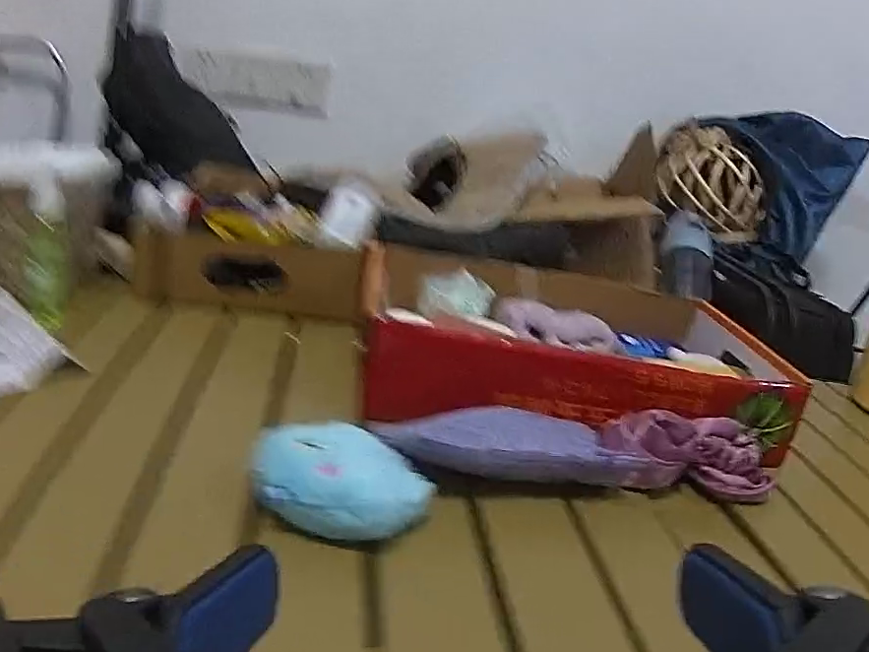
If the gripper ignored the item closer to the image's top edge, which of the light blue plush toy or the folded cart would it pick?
The light blue plush toy
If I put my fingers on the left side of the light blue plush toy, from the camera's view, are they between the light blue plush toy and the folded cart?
Yes
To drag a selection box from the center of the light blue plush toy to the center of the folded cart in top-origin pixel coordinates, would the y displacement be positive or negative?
Negative
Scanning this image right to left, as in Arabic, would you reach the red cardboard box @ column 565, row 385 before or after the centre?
Before
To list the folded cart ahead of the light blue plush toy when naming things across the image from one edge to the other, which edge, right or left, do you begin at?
Left
